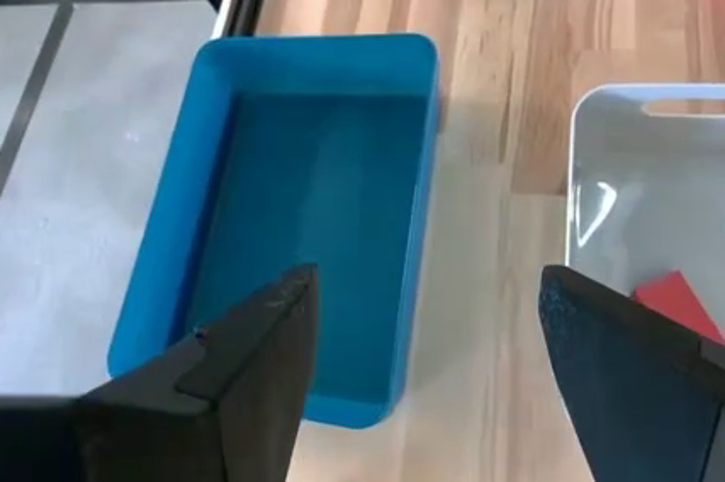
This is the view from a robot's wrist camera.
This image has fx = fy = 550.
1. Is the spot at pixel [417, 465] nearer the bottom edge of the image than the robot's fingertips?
yes
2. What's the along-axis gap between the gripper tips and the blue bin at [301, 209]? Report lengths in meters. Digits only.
0.295
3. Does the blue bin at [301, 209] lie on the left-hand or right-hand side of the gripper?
left
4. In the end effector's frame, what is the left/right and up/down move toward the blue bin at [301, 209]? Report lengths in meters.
left 0.078, down 0.097
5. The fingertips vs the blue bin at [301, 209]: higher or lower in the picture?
lower
